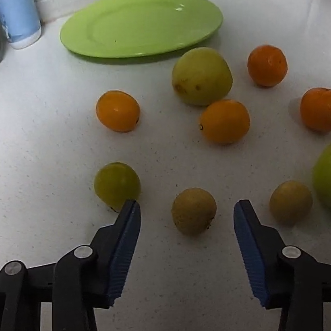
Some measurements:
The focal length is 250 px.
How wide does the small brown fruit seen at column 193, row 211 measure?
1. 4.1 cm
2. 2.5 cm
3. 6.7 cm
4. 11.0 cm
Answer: 2
